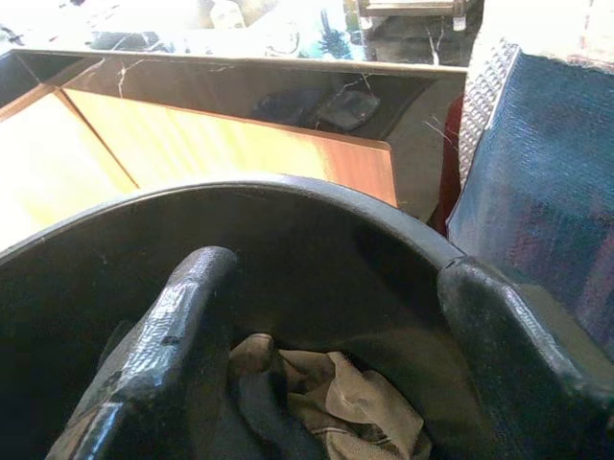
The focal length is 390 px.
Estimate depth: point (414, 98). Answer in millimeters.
364
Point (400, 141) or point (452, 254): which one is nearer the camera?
point (452, 254)
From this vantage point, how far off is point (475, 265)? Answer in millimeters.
87
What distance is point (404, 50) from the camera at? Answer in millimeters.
359
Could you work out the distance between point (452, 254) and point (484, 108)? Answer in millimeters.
212
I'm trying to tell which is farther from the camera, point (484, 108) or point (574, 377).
point (484, 108)
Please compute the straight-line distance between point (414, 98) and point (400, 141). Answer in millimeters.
66
